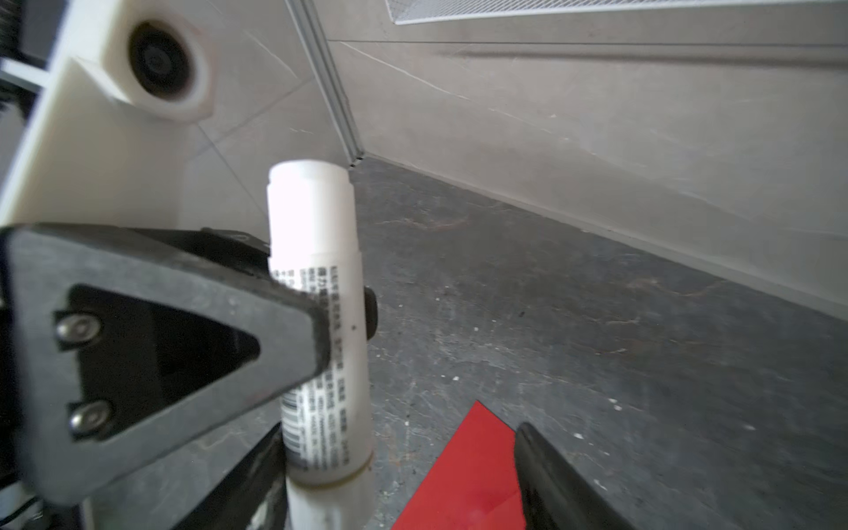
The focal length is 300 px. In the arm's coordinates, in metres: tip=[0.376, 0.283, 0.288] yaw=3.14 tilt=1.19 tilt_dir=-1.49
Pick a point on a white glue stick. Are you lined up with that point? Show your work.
White glue stick: pixel (316, 258)
Where the gripper would land, going straight down: (458, 506)
Error right in the picture ≈ -0.010 m
Error up in the picture ≈ 0.025 m
Picture right, in the arm's axes = (cos(yaw), sin(yaw)) = (cos(3.14), sin(3.14)) = (-1.000, 0.002)
Picture up, in the arm's axes = (-sin(yaw), cos(yaw)) = (-0.002, -1.000)
Move = error right × picture right + error up × picture up = -0.010 × (-1.000, 0.002) + 0.025 × (-0.002, -1.000) = (0.010, -0.025) m
New position = tip + move = (0.376, 0.283) + (0.010, -0.025) = (0.386, 0.258) m
Distance to move = √(0.010² + (-0.025)²) = 0.027 m
Lined up (within 0.02 m)? 0.027 ≥ 0.02, so no
